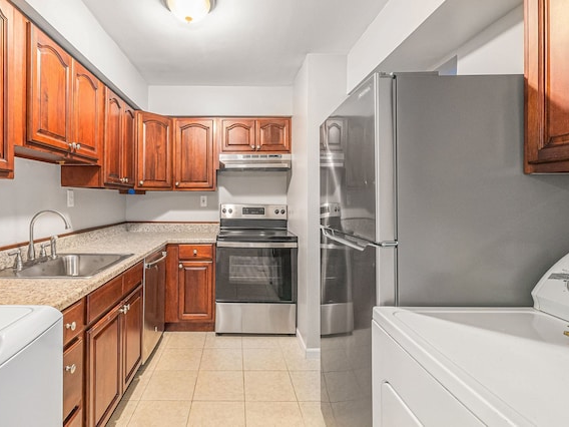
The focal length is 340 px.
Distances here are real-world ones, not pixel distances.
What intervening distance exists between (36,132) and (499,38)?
2.20 metres

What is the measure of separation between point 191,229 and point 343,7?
2.52 m

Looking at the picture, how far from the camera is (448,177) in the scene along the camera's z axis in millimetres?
1184

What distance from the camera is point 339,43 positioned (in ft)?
8.42

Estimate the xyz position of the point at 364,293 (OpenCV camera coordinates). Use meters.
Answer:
(0.30, 0.30, 1.30)

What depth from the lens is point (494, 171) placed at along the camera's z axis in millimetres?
1194

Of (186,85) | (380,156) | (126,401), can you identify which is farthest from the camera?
(186,85)

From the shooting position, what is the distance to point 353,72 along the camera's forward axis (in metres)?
2.62

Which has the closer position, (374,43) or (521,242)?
(521,242)

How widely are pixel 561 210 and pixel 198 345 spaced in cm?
259

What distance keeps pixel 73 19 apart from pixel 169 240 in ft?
5.77

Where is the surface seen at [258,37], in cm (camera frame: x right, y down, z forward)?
(-19, -127, 246)

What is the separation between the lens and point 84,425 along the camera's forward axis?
4.86ft

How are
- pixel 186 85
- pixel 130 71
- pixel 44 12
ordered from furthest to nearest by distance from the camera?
pixel 186 85
pixel 130 71
pixel 44 12

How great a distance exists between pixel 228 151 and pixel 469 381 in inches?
118

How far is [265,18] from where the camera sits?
2208 mm

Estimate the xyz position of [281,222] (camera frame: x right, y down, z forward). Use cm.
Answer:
(-3, 9, 359)

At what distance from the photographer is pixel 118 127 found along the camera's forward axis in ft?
8.62

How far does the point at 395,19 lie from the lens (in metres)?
1.94

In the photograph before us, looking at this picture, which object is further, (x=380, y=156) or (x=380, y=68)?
(x=380, y=68)

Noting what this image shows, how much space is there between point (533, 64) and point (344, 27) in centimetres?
148

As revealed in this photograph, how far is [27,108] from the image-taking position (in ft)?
4.92

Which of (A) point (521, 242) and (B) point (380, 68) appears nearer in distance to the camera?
(A) point (521, 242)
